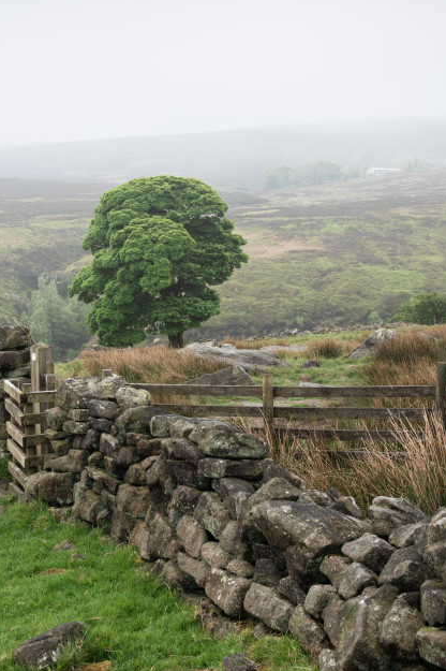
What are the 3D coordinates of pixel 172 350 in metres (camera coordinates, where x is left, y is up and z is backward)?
(1.69, -0.50, -19.68)

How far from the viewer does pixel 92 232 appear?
96.9 ft

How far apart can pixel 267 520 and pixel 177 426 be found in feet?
6.78

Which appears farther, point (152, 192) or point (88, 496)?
point (152, 192)

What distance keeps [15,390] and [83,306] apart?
7105 cm

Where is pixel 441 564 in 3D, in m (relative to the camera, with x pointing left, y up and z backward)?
(-1.22, -1.28, -3.35)

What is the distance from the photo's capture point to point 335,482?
6905 millimetres

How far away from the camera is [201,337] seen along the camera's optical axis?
67657 millimetres

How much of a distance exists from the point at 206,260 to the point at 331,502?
24.6 meters

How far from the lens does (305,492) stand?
5120mm

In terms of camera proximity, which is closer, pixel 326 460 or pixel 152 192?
pixel 326 460

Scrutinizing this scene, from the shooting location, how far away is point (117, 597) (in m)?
5.45

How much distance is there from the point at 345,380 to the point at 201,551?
1207 cm

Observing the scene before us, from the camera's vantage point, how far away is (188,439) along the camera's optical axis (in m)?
6.20

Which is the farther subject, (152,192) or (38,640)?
(152,192)

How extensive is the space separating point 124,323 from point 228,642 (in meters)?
23.8

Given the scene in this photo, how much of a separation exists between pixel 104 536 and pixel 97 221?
983 inches

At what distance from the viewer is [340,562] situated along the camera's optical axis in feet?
13.5

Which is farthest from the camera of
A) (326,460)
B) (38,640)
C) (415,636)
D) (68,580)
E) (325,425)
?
(325,425)

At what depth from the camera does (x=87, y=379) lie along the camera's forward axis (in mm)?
8405

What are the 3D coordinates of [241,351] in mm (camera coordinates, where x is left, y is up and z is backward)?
(-680, -587, -21744)

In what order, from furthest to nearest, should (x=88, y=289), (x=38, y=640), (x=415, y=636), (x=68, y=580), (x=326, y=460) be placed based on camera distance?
(x=88, y=289) → (x=326, y=460) → (x=68, y=580) → (x=38, y=640) → (x=415, y=636)

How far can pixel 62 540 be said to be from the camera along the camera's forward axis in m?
7.15
